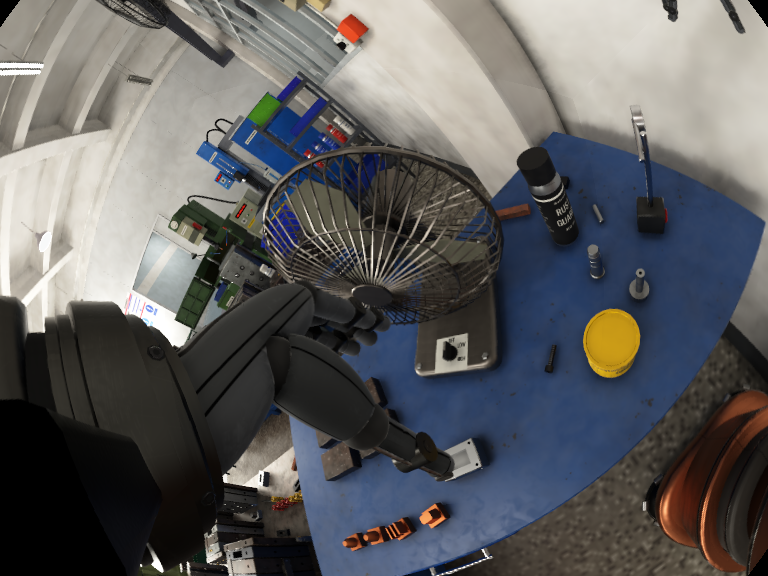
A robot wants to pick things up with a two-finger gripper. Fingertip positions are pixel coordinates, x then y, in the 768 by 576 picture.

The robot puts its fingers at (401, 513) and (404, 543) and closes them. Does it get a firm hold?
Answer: Yes

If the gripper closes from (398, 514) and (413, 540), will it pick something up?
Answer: Yes

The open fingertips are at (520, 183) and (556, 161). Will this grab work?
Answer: Yes

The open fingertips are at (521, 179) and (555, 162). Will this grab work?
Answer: Yes

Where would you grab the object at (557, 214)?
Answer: [[519, 180], [558, 162]]

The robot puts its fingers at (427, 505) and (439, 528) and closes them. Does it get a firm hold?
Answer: Yes

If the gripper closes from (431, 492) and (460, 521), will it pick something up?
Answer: No

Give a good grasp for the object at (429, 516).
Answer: [[430, 500], [439, 530]]

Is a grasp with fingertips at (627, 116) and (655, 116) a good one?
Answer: No

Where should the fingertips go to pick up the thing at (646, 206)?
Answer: [[627, 147], [651, 144]]

